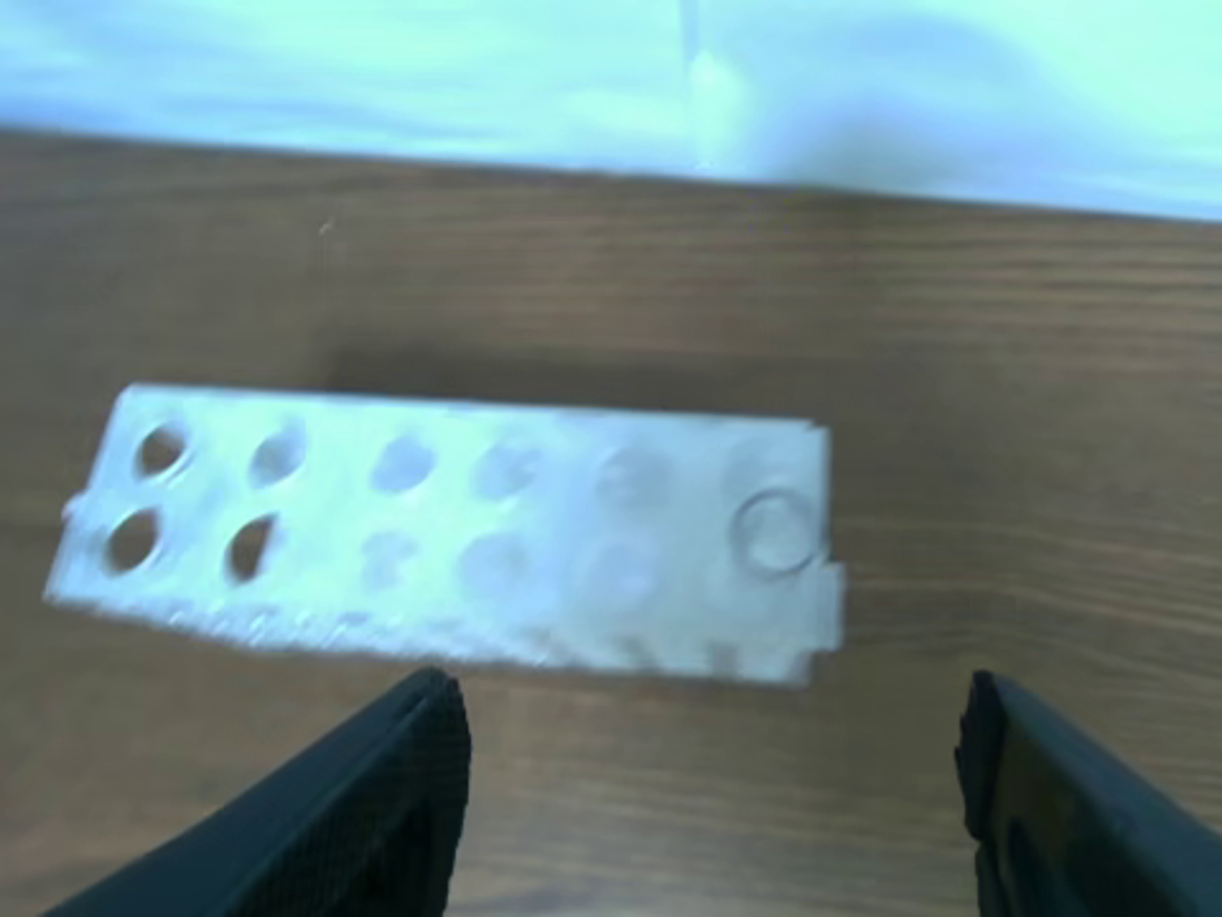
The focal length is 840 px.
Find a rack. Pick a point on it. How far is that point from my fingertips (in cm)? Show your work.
Where the fingertips would meet: pixel (711, 723), depth ≈ 9.9 cm
Rack: pixel (449, 520), depth ≈ 19.6 cm
Ahead = object depth - fingertip depth = 19.6 - 9.9 = 9.7 cm
Right of the fingertips ≈ -6.1 cm
Down from the fingertips ≈ -1.8 cm
Distance = √(ahead² + right² + down²) = √(9.7² + (-6.1)² + (-1.8)²) = 11.6 cm
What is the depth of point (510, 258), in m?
0.328
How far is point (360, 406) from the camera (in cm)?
20.4
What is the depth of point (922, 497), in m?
0.292
